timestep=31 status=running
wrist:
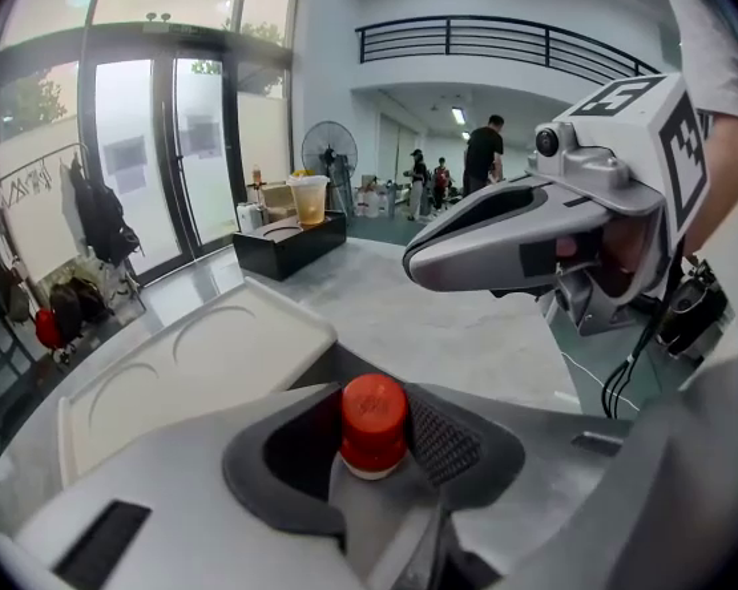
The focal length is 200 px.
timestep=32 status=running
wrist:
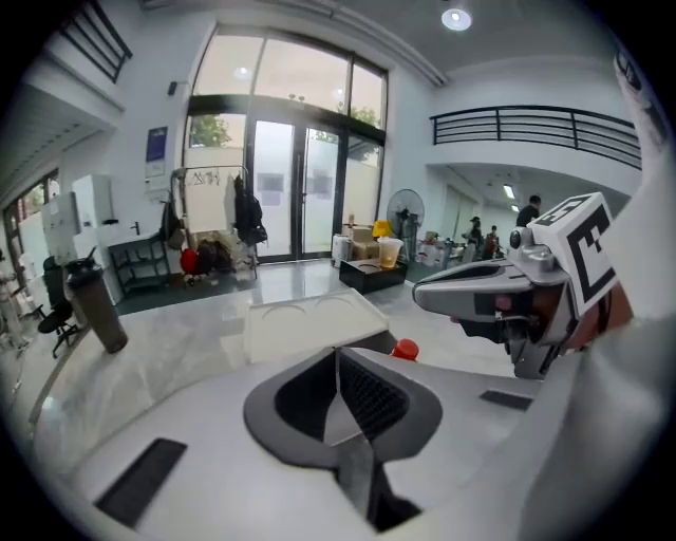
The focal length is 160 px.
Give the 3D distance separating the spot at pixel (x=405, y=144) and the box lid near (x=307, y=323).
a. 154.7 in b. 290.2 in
a.
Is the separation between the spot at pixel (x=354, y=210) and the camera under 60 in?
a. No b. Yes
a.
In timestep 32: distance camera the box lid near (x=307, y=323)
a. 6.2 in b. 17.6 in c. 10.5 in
c.
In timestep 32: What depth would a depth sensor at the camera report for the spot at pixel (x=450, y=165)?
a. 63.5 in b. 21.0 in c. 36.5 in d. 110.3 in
d.
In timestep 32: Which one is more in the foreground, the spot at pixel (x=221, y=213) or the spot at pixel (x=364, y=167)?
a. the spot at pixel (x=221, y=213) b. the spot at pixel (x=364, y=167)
a.
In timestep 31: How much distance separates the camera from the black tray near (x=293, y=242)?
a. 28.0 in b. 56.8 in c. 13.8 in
c.
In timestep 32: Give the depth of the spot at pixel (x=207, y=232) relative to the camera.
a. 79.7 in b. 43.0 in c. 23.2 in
a.
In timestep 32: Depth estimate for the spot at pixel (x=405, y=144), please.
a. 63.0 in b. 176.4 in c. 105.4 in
c.
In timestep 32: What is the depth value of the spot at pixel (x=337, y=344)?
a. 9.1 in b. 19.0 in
a.
